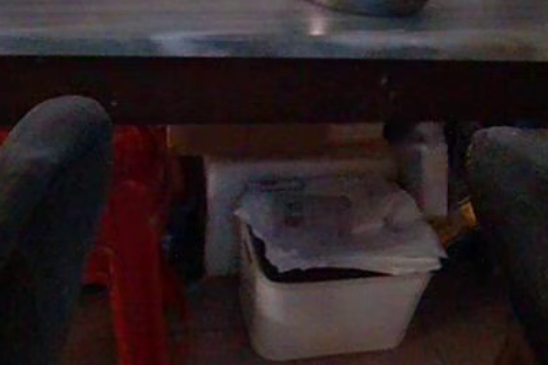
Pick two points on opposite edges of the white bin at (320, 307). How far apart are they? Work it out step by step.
Real size: about 31.9 cm
Edges: (241, 287), (406, 330)
Apparent size = sqrt((406 - 241)^2 + (330 - 287)^2) = 171 px
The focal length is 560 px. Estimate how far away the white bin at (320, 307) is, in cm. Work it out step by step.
Distance = focal length * real size / apparent size = 560 * 31.9 / 171 = 104.5 cm
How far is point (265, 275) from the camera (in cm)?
89.8
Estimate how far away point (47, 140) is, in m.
0.08
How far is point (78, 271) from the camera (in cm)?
8.4
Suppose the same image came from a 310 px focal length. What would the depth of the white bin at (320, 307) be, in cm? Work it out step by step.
Distance = focal length * real size / apparent size = 310 * 31.9 / 171 = 57.8 cm
